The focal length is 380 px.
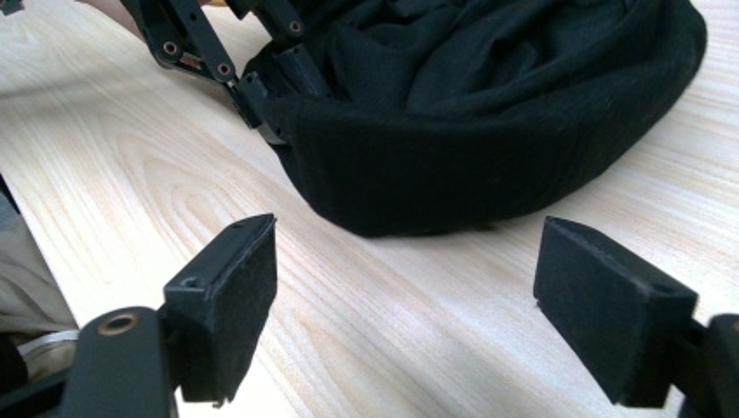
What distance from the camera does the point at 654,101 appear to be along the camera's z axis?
147 mm

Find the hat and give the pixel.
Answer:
[488,105]

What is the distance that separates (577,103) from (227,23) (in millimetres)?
305

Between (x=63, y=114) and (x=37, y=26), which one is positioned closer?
(x=63, y=114)

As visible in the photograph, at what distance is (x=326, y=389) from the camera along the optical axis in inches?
5.16

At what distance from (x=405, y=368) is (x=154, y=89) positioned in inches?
10.65

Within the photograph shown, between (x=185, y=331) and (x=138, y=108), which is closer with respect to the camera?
(x=185, y=331)

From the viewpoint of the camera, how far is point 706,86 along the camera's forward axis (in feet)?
0.62

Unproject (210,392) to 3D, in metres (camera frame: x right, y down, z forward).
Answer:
(-0.028, 0.032, 0.066)

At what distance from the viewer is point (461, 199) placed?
141mm

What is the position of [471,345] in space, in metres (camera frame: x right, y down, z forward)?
(0.036, 0.048, 0.131)

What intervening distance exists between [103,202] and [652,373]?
250 millimetres

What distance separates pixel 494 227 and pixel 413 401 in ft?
0.25

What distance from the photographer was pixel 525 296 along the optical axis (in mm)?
139

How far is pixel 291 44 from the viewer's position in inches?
7.46

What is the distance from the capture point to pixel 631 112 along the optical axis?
0.466ft

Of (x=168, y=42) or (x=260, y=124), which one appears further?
(x=260, y=124)

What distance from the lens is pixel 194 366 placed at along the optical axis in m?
0.07
